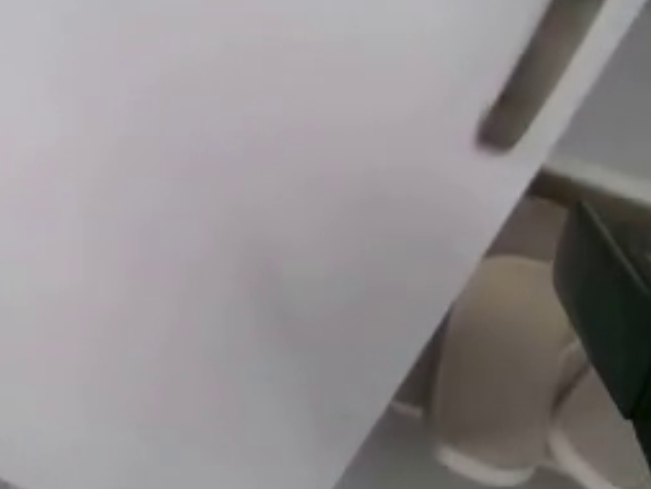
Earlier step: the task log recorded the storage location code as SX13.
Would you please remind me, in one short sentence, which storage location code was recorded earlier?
The recorded storage location code was SX13.
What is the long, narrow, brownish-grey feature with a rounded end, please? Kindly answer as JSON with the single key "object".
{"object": "slot"}
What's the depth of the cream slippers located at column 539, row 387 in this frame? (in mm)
528
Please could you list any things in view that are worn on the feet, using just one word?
Slippers
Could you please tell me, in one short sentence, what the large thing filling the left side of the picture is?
It is a smooth, flat white panel.
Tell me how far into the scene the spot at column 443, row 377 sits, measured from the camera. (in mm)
521
